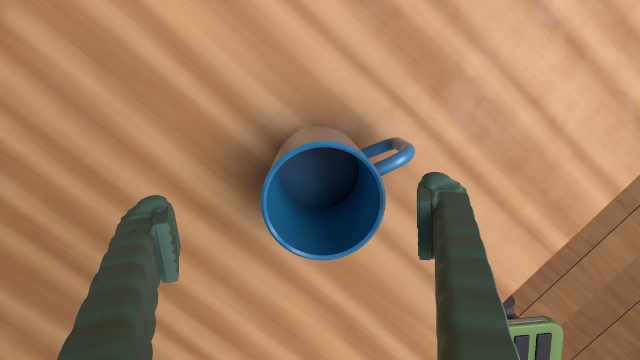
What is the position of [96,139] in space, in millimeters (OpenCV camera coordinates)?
(-211, -38, 362)

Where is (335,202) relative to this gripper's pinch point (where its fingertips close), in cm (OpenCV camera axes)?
(2.9, 0.1, 14.8)

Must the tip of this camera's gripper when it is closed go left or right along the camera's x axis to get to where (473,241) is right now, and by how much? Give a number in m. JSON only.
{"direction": "right", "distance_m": 0.072}

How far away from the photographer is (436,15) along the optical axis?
345 mm

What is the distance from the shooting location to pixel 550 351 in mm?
720

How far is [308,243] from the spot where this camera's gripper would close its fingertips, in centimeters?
7.6

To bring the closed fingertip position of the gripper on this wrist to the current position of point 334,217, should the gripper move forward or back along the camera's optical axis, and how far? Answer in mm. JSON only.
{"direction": "forward", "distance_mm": 122}

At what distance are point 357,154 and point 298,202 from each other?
5.06 inches

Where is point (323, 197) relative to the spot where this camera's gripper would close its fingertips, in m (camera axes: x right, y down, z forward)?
(0.017, -0.004, 0.146)

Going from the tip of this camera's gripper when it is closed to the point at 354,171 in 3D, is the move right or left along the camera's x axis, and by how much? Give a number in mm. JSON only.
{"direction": "right", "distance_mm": 47}

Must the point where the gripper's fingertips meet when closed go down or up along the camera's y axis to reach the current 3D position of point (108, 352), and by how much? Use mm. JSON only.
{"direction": "down", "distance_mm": 24}

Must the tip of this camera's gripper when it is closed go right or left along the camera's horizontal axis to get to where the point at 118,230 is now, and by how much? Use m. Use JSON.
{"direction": "left", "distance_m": 0.086}

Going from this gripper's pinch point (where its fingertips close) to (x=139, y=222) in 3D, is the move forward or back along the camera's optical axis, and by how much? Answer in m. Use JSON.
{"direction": "back", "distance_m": 0.035}

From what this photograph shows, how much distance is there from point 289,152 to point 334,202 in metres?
0.127

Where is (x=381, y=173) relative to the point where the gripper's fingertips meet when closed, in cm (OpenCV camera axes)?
(5.9, -2.6, 5.4)

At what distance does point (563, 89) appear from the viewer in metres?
0.366

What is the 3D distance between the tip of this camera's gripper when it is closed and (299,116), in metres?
0.154

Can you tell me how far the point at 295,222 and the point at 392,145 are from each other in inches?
4.20

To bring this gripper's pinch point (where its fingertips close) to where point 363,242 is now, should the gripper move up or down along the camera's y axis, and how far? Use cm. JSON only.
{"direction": "down", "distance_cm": 2.5}

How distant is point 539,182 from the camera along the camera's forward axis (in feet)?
1.277
